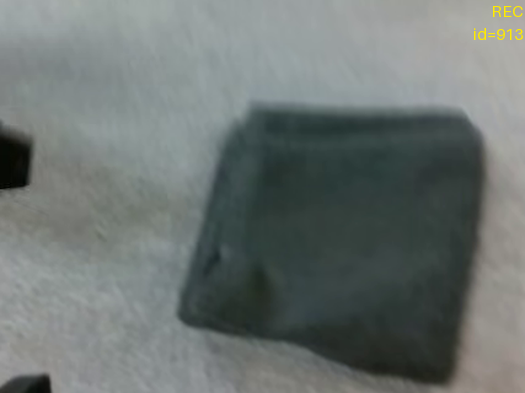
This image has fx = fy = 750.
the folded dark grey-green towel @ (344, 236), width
15.4 cm.
